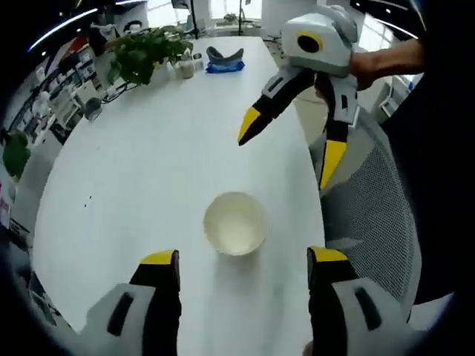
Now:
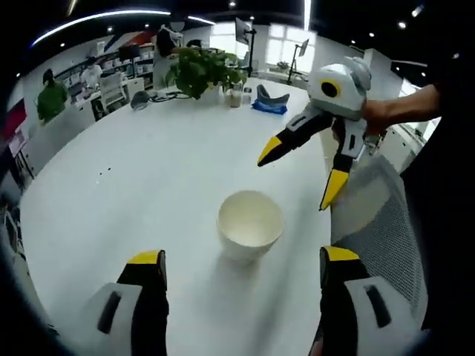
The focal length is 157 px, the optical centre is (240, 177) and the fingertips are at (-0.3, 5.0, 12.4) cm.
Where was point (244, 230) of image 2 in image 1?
[235, 237]
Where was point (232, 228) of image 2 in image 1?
[221, 237]
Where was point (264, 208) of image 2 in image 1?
[248, 209]
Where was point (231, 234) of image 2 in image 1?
[224, 245]
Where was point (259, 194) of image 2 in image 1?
[240, 194]
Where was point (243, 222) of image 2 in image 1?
[230, 229]
